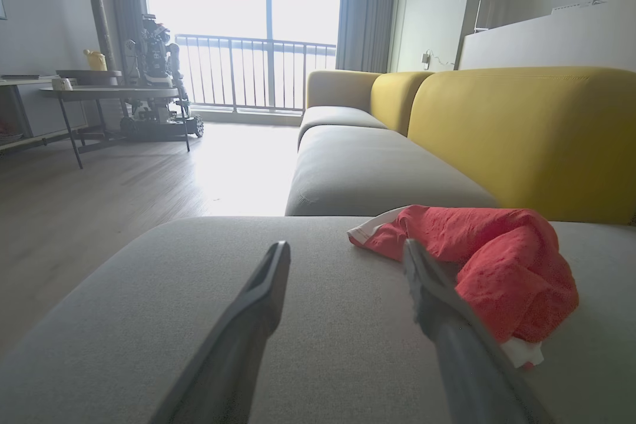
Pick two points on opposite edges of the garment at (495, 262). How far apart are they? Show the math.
Actual size ≈ 21.1 cm
Edges: (412, 205), (569, 313)
Size in pixels = √((569 - 412)² + (313 - 205)²) = 191 px
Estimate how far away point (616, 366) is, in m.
0.25
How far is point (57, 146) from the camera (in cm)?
207.0
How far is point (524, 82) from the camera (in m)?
0.76
